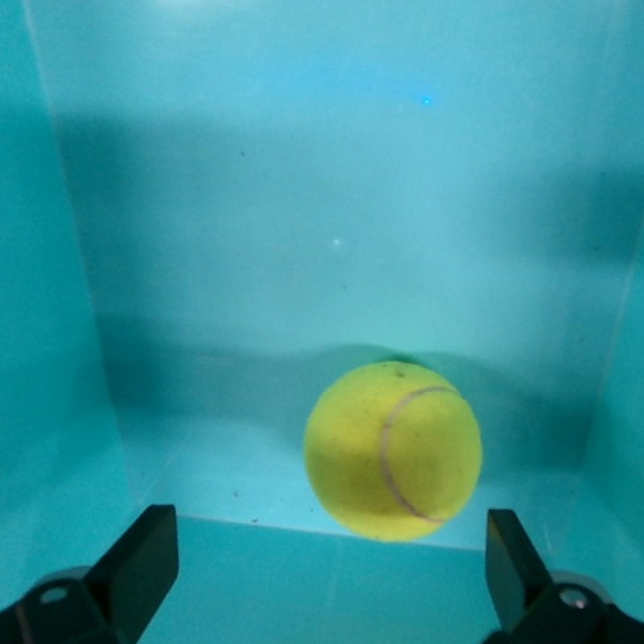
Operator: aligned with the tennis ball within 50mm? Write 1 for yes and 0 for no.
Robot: 1
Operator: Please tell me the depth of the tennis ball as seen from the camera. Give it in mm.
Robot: 167mm
